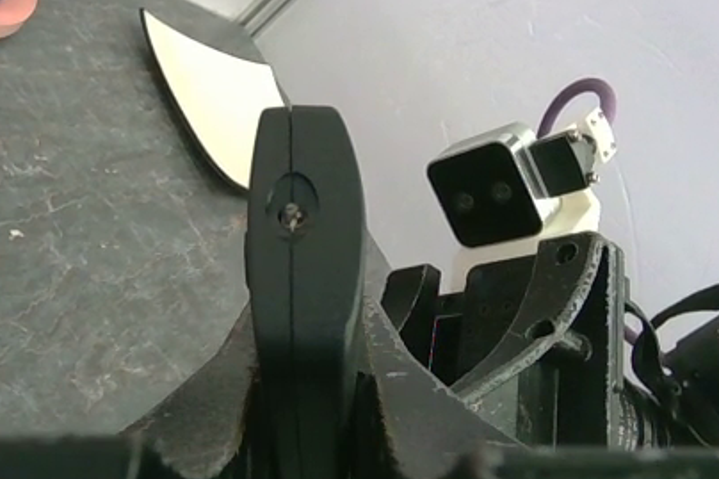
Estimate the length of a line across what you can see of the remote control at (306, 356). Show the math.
Physical size: about 1.1 cm
Edges: (258, 356), (355, 356)
Size in pixels = 355 - 258 = 97 px
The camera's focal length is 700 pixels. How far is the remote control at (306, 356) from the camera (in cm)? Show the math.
Distance = focal length * physical size / size in pixels = 700 * 1.1 / 97 = 7.9 cm
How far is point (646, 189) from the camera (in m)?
0.747
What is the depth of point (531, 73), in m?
0.809
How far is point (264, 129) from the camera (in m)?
0.087
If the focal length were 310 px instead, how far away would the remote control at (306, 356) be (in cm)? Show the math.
Distance = focal length * physical size / size in pixels = 310 * 1.1 / 97 = 3.5 cm
